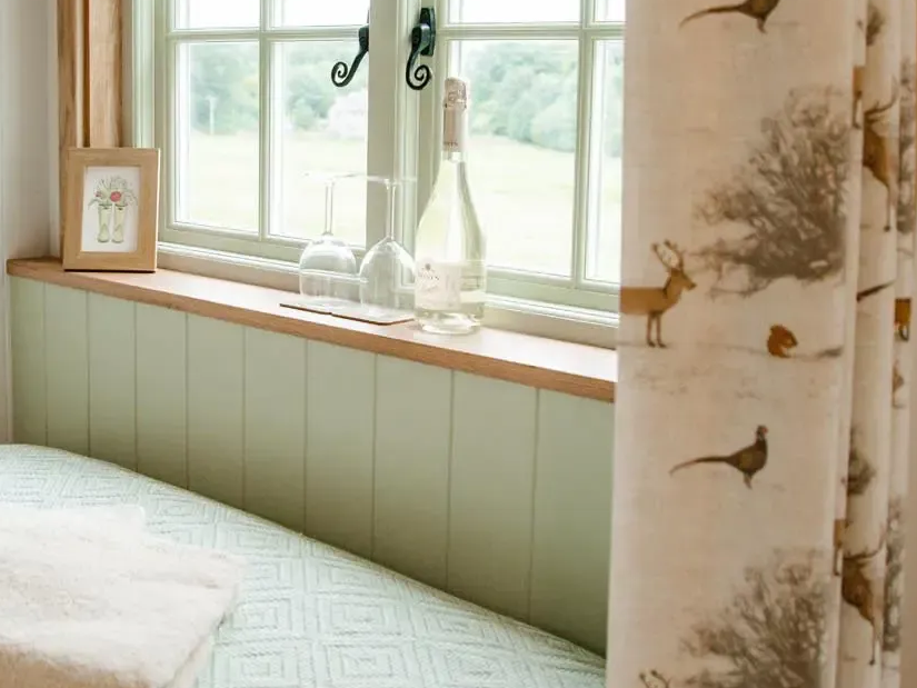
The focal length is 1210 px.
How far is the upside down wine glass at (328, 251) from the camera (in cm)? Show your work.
Endpoints: (331, 178), (327, 298)
Physical size ~ 20.7 cm
Size in the image = sqrt((331 - 327)**2 + (298 - 178)**2) = 120 px
Distance from the camera = focal length * physical size / size in the image = 1210 * 20.7 / 120 = 208.7 cm
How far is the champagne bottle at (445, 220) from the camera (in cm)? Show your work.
Endpoints: (450, 77), (449, 333)
Physical size ~ 39.7 cm
Size in the image = sqrt((450 - 449)**2 + (333 - 77)**2) = 256 px
Distance from the camera = focal length * physical size / size in the image = 1210 * 39.7 / 256 = 187.6 cm
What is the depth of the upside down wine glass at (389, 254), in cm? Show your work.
Endpoints: (394, 178), (384, 307)
Physical size ~ 21.5 cm
Size in the image = sqrt((394 - 384)**2 + (307 - 178)**2) = 129 px
Distance from the camera = focal length * physical size / size in the image = 1210 * 21.5 / 129 = 201.7 cm
